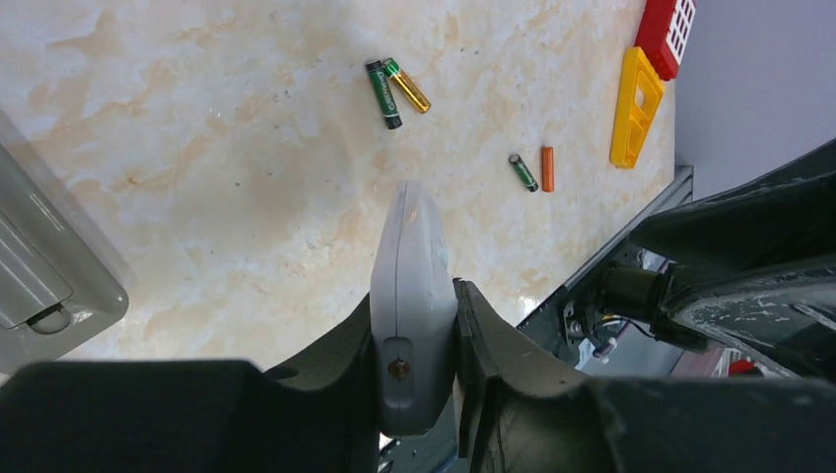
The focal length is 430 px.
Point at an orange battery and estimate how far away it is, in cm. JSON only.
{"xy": [547, 167], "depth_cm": 40.5}
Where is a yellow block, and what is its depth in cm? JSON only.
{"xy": [643, 86], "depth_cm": 50.7}
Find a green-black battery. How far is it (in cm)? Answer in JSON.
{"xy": [376, 66], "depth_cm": 26.1}
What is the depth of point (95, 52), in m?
0.177
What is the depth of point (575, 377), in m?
0.076
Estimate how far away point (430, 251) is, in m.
0.112
